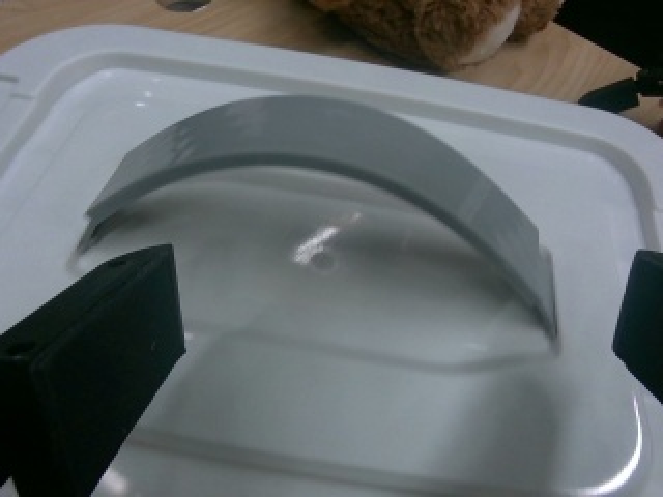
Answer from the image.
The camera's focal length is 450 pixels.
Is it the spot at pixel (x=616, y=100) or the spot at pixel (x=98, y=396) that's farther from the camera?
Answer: Looks like the spot at pixel (x=616, y=100).
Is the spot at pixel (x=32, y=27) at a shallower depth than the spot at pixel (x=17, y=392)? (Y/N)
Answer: N.
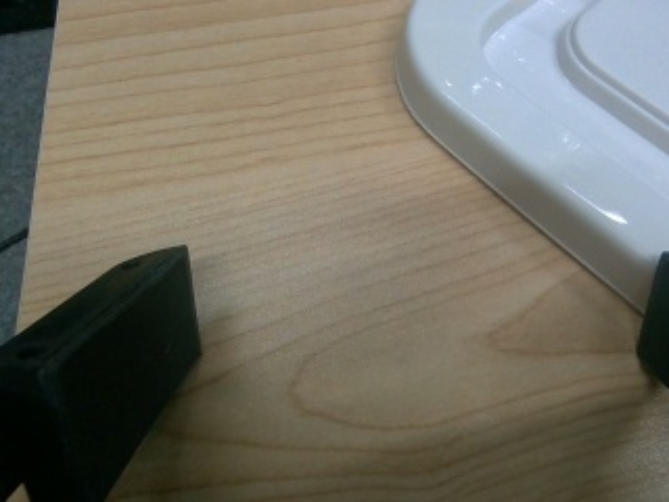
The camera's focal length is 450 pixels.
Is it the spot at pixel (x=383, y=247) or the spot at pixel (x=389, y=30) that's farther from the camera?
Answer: Looks like the spot at pixel (x=389, y=30).
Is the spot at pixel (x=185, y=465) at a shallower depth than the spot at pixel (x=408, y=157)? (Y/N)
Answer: Y.
